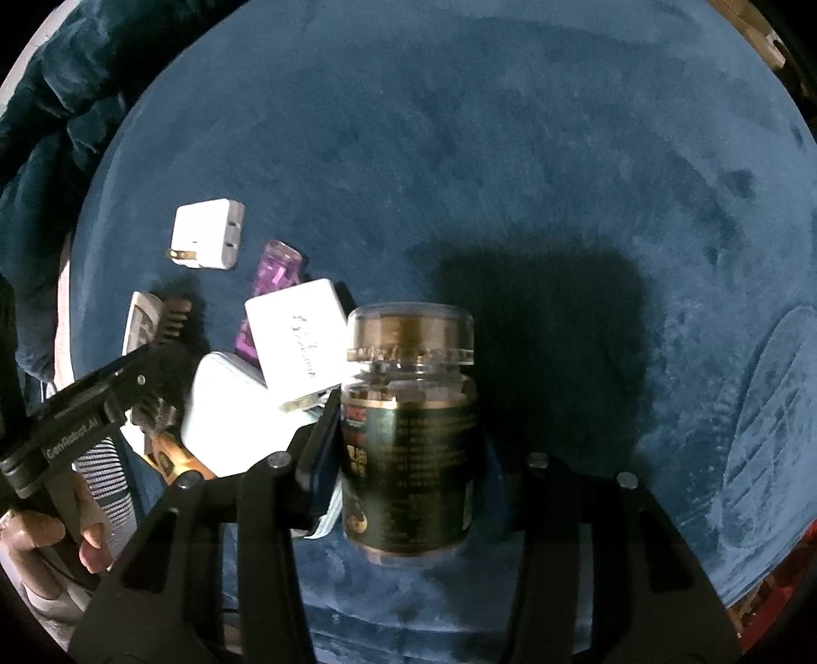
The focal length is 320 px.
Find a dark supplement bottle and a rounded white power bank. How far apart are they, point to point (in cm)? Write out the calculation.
Dark supplement bottle: at (411, 434), depth ≈ 8.5 cm
Rounded white power bank: at (229, 413), depth ≈ 13.2 cm
Offset across the image ≈ 8.8 cm
Depth offset = 13.2 - 8.5 = 4.7 cm
Straight-line distance = √(offset across the image² + depth offset²) = √(8.8² + 4.7²) = 10.0 cm
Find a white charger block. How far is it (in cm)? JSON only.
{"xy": [298, 335], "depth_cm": 12.3}
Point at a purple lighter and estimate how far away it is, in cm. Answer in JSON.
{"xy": [279, 268], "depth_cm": 14.5}
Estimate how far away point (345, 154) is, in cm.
14.2
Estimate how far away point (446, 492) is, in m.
0.084
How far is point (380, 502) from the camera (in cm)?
8.1
